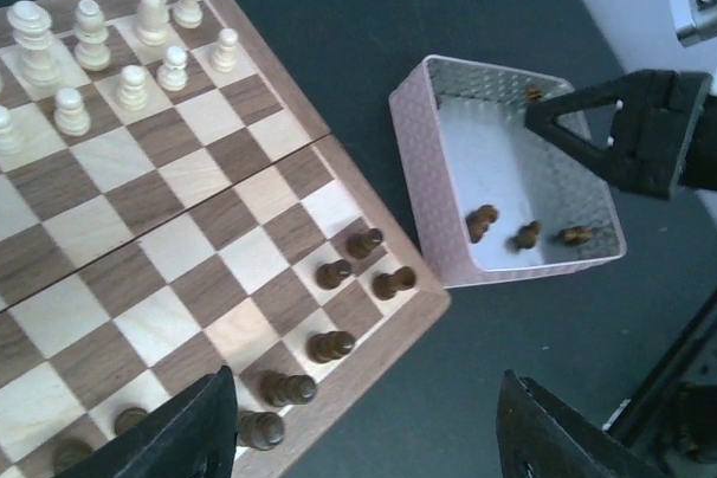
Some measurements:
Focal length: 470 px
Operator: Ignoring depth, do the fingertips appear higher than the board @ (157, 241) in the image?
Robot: no
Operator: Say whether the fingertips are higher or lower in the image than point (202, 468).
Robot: higher
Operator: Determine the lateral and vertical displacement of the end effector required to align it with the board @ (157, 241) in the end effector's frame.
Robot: left: 0.112 metres, down: 0.035 metres
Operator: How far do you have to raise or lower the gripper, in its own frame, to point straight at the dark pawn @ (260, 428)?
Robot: down: 0.084 metres
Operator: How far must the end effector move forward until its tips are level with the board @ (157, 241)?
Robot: about 0.145 metres
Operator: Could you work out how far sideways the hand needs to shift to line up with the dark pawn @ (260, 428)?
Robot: left: 0.046 metres
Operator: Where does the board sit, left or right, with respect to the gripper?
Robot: left
